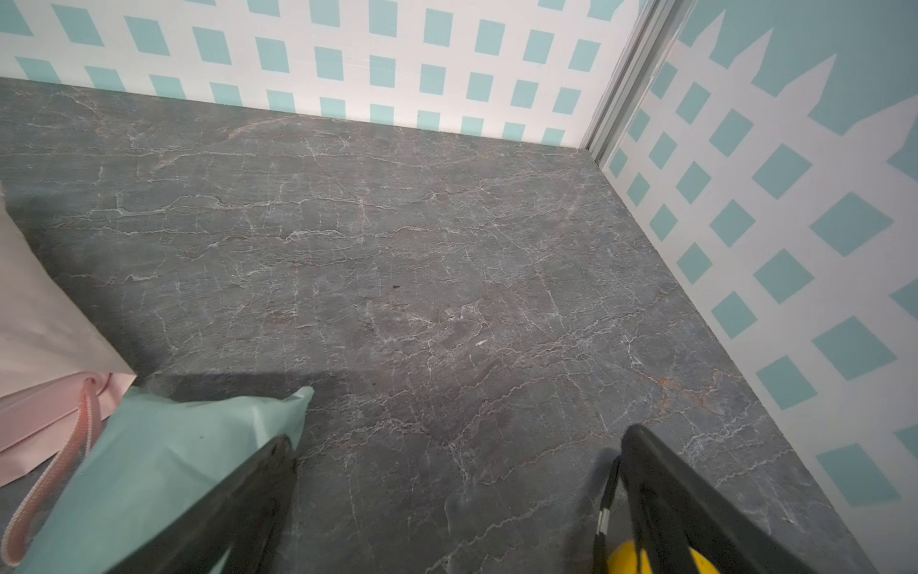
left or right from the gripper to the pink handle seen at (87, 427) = Left.
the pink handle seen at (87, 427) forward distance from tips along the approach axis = 3.5 cm.
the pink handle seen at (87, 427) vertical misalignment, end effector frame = 3.0 cm down.
